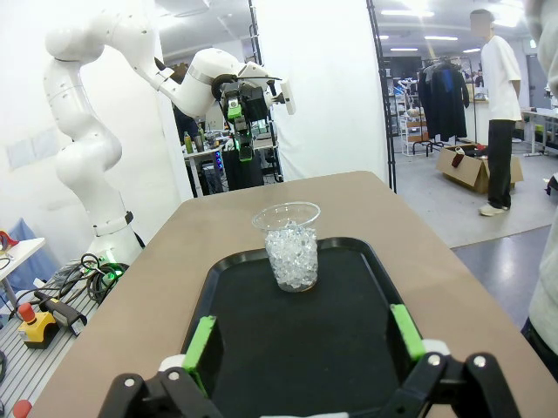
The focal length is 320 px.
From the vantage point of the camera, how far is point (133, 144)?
1.799 meters

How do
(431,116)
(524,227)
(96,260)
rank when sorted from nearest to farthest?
(96,260), (524,227), (431,116)

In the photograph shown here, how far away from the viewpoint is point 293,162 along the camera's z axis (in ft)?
8.516

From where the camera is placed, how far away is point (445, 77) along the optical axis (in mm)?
3391

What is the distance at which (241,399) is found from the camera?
0.274 m

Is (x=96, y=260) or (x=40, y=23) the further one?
(x=40, y=23)

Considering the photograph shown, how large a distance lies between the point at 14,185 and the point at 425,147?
213.96 inches

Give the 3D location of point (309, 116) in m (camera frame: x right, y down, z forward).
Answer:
(0.252, -0.822, 2.444)

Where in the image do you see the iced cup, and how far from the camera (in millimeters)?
(293, 247), 395 millimeters

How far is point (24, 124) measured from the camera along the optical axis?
1.711m

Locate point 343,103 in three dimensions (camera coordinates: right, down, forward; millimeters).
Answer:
(527, -926, 2384)

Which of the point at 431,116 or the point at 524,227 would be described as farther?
the point at 431,116

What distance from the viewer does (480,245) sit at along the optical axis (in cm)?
197.9

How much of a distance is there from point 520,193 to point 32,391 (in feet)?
12.511

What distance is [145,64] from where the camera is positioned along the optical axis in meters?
0.673

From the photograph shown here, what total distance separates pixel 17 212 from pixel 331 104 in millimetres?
2765

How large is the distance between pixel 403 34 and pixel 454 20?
1.175 m

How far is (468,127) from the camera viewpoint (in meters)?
3.892
